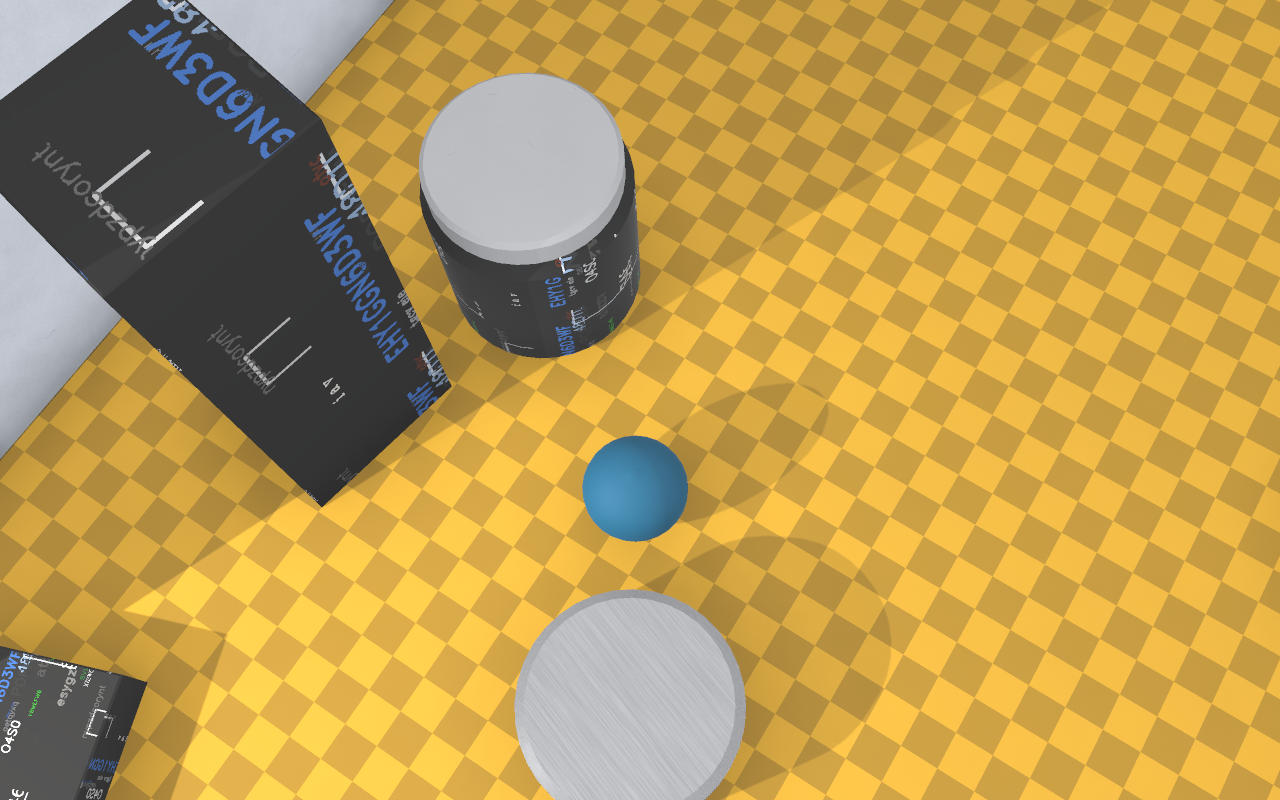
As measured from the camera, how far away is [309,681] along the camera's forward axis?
18.37 inches

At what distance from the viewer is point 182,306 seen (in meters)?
0.330

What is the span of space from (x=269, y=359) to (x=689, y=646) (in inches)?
7.13

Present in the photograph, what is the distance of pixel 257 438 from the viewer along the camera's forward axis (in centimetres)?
41.2

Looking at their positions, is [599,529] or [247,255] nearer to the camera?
[247,255]

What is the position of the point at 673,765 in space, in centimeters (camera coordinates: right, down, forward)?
(1.2, 13.0, 41.8)

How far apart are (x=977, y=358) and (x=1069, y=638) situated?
0.123m

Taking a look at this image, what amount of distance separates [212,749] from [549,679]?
0.463ft

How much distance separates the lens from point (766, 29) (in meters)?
0.572

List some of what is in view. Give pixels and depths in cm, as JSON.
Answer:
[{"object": "jar", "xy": [533, 213], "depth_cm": 42.5}, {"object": "can", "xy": [630, 701], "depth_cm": 42.6}]

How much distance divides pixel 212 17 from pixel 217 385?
19.8cm

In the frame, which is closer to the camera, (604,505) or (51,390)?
(604,505)

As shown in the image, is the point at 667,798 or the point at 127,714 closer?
the point at 667,798

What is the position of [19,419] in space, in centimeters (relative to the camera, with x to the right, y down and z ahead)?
(-27.0, 0.8, 51.0)

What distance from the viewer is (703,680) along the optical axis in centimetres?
42.8

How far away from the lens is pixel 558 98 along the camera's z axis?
1.451 ft

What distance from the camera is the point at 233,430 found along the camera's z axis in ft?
1.658

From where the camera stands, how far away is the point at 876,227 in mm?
531
